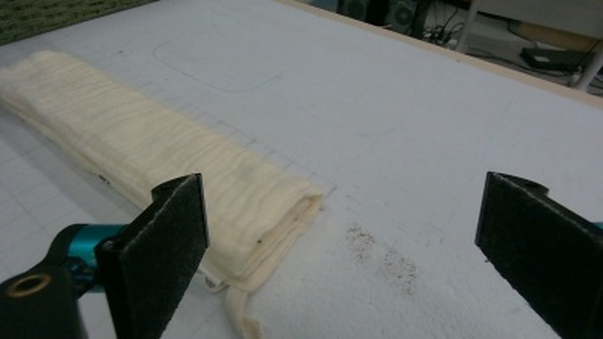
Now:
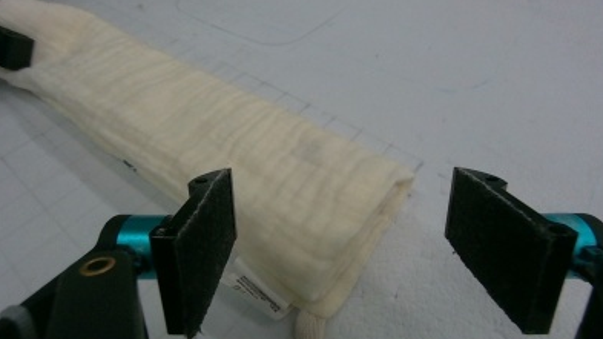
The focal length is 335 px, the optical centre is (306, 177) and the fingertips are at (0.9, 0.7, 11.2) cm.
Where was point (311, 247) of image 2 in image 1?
[237, 237]
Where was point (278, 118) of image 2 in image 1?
[226, 148]
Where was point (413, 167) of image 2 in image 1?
[328, 190]
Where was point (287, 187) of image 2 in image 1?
[226, 197]
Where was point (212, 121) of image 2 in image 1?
[174, 148]
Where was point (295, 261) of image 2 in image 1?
[225, 246]
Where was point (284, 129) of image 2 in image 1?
[229, 156]
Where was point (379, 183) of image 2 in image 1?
[292, 195]
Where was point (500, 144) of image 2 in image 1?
[396, 176]
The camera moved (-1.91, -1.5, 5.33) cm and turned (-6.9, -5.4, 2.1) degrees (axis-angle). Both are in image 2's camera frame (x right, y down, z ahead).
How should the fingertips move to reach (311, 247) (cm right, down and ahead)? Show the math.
In image 1: (237, 237)
Lens distortion: small
With the camera's turn undone = (237, 237) rotated by (6.9, 5.4, -2.1) degrees = (272, 197)
Parallax in y = 197 - 247 = -50 px
Pixels from centre = 197 - 177 = 20 px
Depth = (focal length * move down - pixels from centre * move ahead) / parallax = (335 * (-1.5) - 20 * 5.33) / (-50) = (-502.5 - 106.6) / (-50) = -609.1 / (-50) = 12.2 cm
Right of the camera = (x - centre x) * depth / focal length = (311 - 306) * 12.2 / 335 = 0.2 cm
Down from the camera = (y - centre y) * depth / focal length = (247 - 177) * 12.2 / 335 = 2.5 cm
From the fingertips = (right, down, depth) - fingertips = (0.2, 2.5, 12.2) - (0.9, 0.7, 11.2) = (-0.7, 1.8, 1.0) cm
Between the fingers? no
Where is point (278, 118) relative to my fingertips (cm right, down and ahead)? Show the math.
In image 1: (226, 148)
Lens distortion: small
With the camera's turn undone = (226, 148) rotated by (6.9, 5.4, -2.1) degrees = (256, 110)
Parallax in x = 256 - 278 = -22 px
Pixels from centre = 256 - 306 = -50 px
Depth = (focal length * move right - pixels from centre * move ahead) / parallax = (335 * (-1.91) - (-50) * 5.33) / (-22) = (-639.85 - (-266.5)) / (-22) = -373.35 / (-22) = 17.0 cm
Right of the camera = (x - centre x) * depth / focal length = (278 - 306) * 17.0 / 335 = -1.4 cm
Down from the camera = (y - centre y) * depth / focal length = (118 - 177) * 17.0 / 335 = -3.0 cm
From the fingertips = (right, down, depth) - fingertips = (-1.4, -3.0, 17.0) - (0.9, 0.7, 11.2) = (-2.3, -3.7, 5.8) cm
Between the fingers? no
